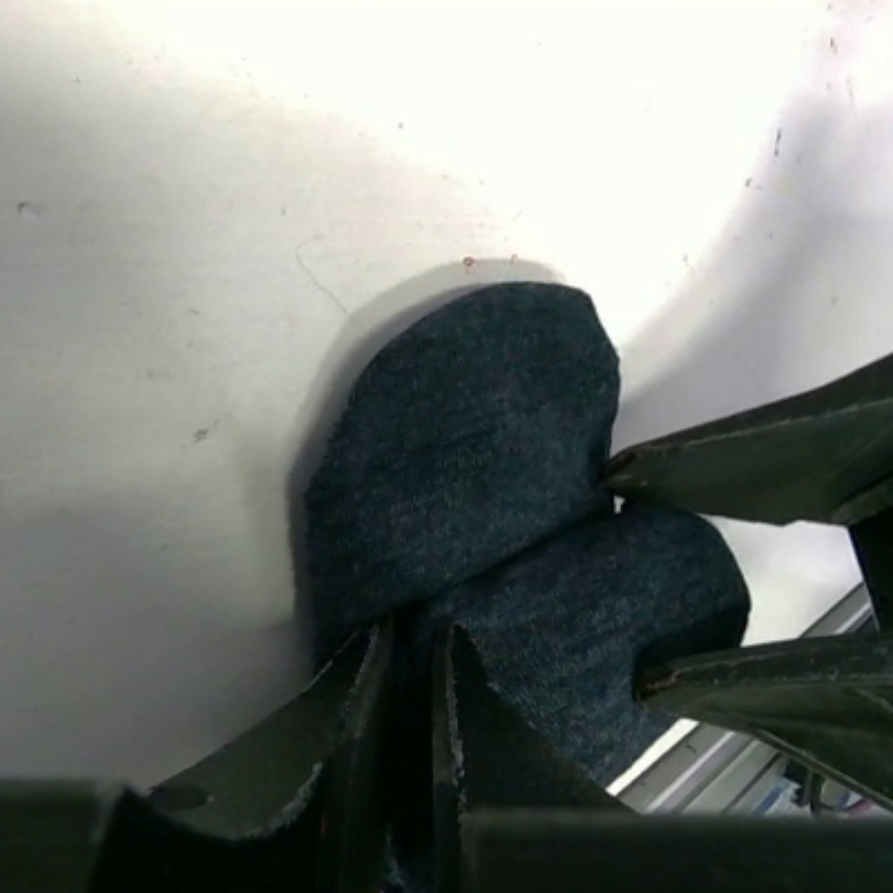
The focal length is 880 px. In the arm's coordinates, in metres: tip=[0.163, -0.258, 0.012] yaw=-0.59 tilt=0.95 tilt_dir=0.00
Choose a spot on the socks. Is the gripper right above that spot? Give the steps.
Socks: at (467, 429)
Spot straight below the gripper: (374, 619)
Offset right in the image ~ 0.012 m
Offset up in the image ~ 0.034 m
Image right, in the arm's axes = (cos(yaw), sin(yaw)) = (cos(-0.59), sin(-0.59)) = (0.831, -0.556)
Image up, in the arm's axes = (-sin(yaw), cos(yaw)) = (0.556, 0.831)
Move = offset right * image right + offset up * image up = 0.012 * (0.831, -0.556) + 0.034 * (0.556, 0.831) = (0.029, 0.022) m
Target = tip + move = (0.163, -0.258) + (0.029, 0.022) = (0.192, -0.236) m
Distance to move = sqrt(0.029**2 + 0.022**2) = 0.036 m
Lined up (within 0.02 m)? 0.036 >= 0.02, so no
